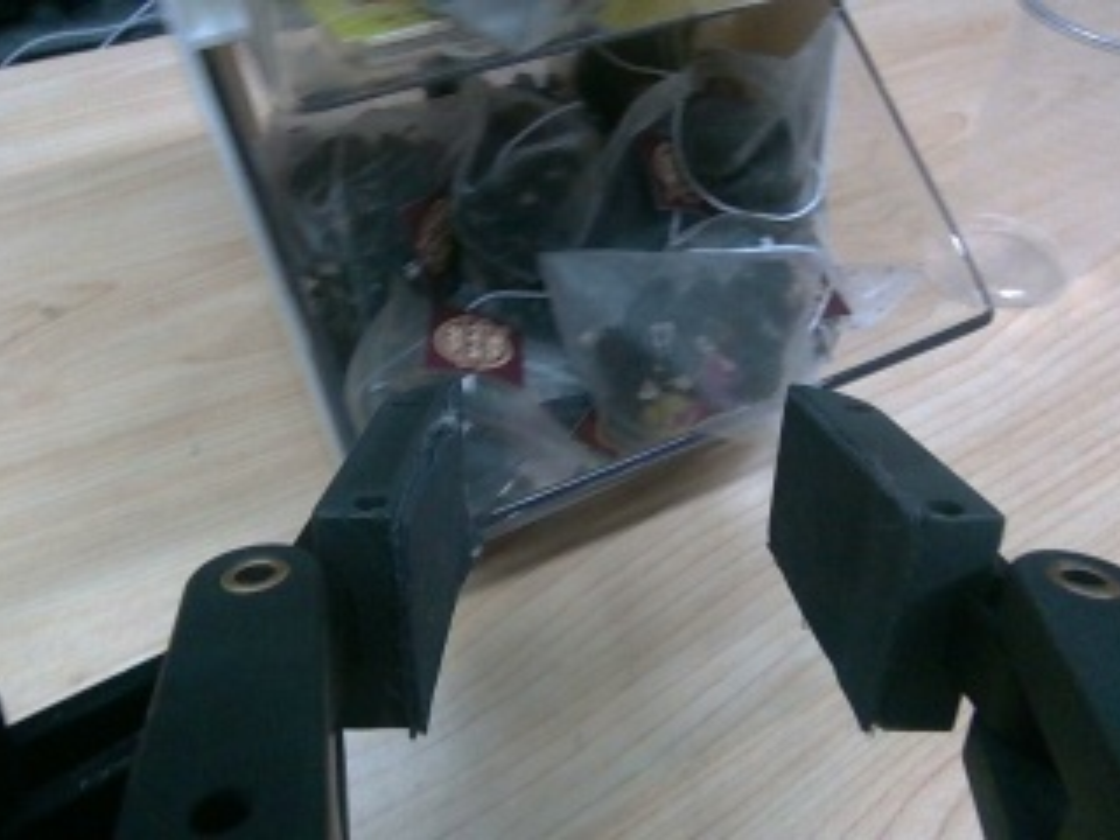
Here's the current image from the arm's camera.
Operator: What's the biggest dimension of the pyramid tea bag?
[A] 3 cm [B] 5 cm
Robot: [B]
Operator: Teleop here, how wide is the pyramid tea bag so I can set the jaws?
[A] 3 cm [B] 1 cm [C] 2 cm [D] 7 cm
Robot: [A]
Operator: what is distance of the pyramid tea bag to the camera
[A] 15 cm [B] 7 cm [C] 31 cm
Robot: [A]
